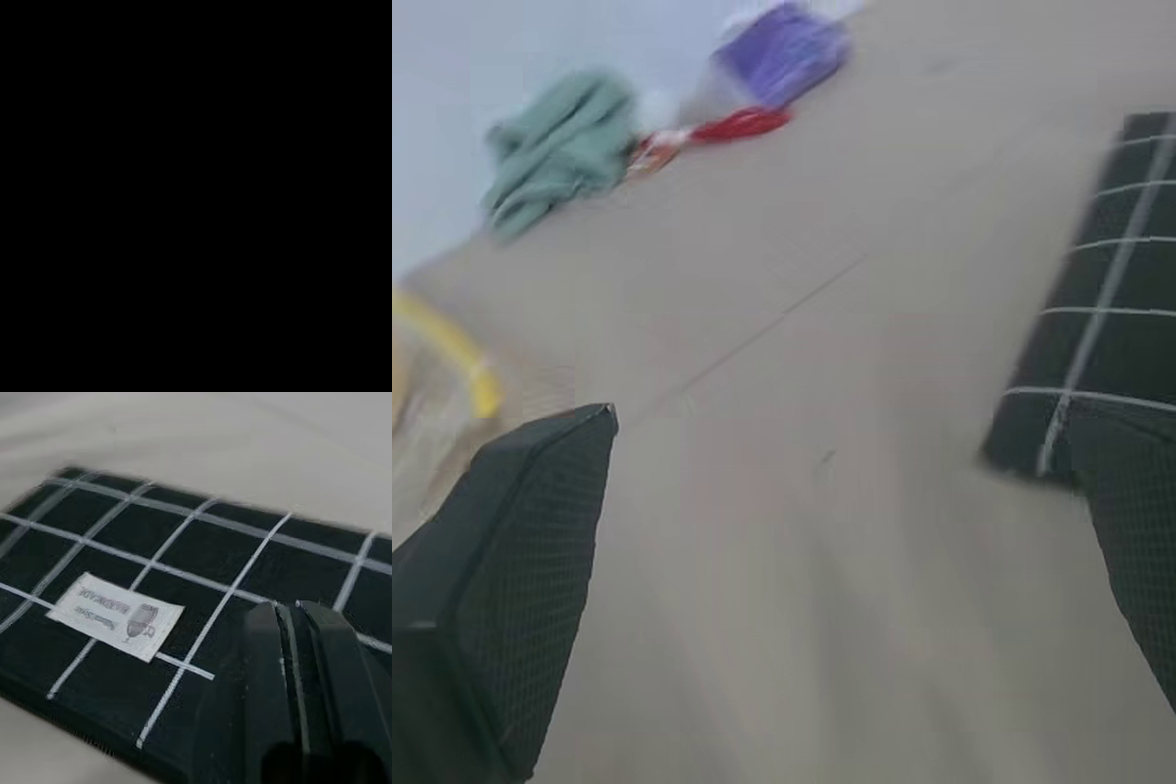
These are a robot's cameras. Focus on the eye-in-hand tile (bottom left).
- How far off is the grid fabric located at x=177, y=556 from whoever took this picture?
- ~19cm.
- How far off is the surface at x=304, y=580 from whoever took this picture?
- ~16cm.
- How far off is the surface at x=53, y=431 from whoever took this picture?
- ~34cm.
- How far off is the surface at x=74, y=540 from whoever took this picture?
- ~21cm.
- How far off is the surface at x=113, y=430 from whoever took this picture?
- ~32cm.
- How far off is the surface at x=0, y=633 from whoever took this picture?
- ~18cm.
